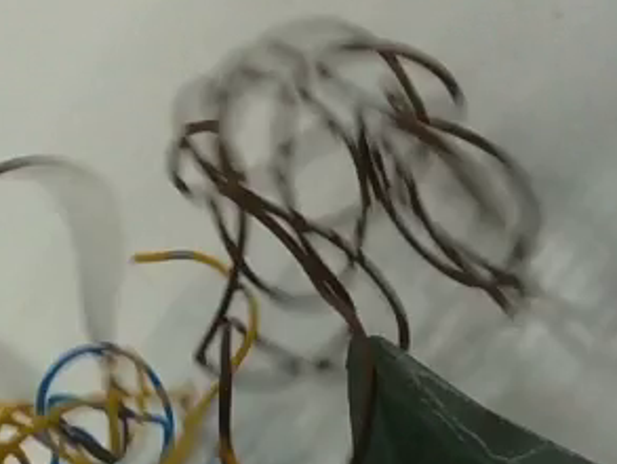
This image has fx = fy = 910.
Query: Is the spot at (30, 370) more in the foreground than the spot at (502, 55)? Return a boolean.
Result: False
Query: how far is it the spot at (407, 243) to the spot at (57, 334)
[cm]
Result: About 9.9 centimetres
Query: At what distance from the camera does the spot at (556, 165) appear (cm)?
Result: About 18.9 centimetres
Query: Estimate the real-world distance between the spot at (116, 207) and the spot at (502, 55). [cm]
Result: About 10.2 centimetres
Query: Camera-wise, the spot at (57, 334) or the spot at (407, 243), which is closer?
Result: The spot at (407, 243)
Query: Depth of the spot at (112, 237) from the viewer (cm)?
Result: About 23.5 centimetres
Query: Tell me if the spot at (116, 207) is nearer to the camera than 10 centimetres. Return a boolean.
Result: False
